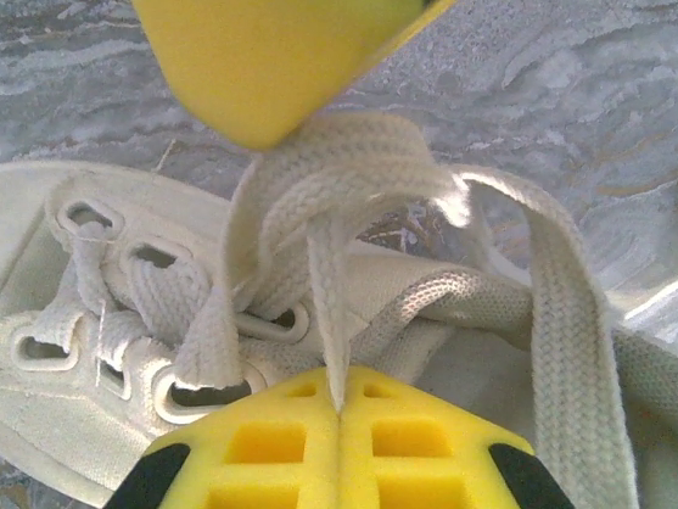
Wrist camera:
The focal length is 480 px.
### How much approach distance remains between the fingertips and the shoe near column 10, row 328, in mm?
36 mm.

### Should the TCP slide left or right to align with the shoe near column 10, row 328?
Left.

